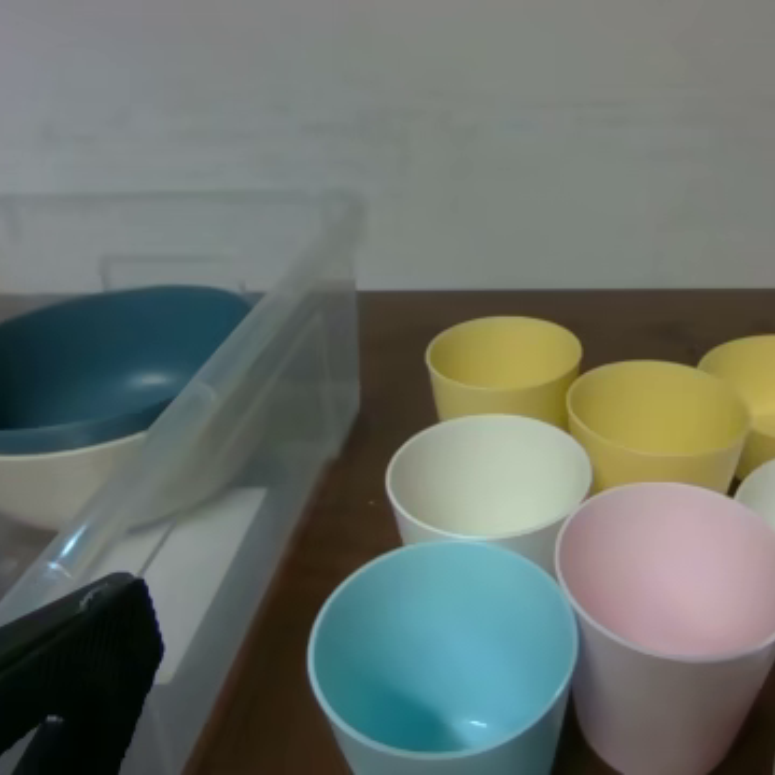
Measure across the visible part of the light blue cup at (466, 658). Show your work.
Actual size ≈ 7.5 cm
Endpoints: (308, 658), (575, 658)
Apparent size = 575 - 308 = 267 px
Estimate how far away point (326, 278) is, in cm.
34.3
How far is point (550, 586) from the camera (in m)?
0.212
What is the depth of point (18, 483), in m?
0.309
